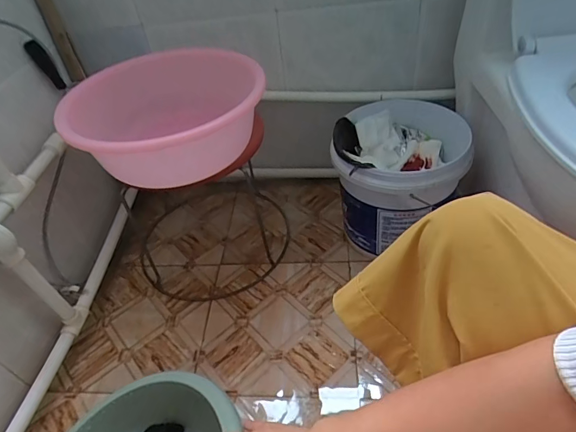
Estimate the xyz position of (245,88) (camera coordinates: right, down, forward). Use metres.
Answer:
(-0.078, -0.235, 0.721)

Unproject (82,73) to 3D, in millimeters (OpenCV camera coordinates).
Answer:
(-452, -313, 860)

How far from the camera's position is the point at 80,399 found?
707 mm

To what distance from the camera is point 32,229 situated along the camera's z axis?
737 millimetres

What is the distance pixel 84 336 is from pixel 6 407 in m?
0.17

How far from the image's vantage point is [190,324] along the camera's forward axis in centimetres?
80.1

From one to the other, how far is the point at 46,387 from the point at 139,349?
6.34 inches

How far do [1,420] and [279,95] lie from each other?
79.1cm

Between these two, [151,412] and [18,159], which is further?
[18,159]

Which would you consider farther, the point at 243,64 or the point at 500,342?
the point at 243,64

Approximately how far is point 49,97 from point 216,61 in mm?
347

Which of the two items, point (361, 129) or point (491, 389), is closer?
point (491, 389)

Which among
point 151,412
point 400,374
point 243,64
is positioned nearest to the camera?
point 400,374

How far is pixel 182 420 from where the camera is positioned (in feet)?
1.98

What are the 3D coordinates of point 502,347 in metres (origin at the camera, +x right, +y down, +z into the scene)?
(0.180, 0.110, 0.329)

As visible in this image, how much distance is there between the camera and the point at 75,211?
87.0 centimetres

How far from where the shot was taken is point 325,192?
103.3cm

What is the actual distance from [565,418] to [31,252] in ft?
2.70

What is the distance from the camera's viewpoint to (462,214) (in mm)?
352

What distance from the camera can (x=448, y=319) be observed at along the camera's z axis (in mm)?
357

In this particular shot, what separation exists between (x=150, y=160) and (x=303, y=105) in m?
0.39

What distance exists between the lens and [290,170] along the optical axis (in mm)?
1030

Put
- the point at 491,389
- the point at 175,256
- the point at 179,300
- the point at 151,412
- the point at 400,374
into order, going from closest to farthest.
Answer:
the point at 491,389
the point at 400,374
the point at 151,412
the point at 179,300
the point at 175,256
